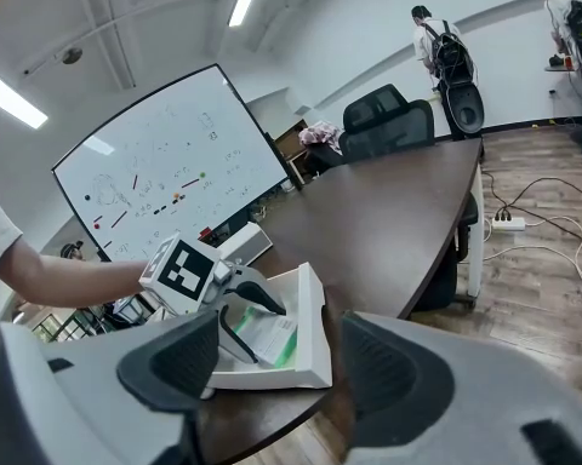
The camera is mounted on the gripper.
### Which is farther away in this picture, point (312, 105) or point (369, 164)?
Point (312, 105).

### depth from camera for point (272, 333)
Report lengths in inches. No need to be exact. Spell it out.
Ten inches.

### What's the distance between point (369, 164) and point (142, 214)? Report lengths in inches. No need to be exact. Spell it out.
Forty-seven inches.

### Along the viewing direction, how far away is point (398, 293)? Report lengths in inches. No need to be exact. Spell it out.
Nine inches.

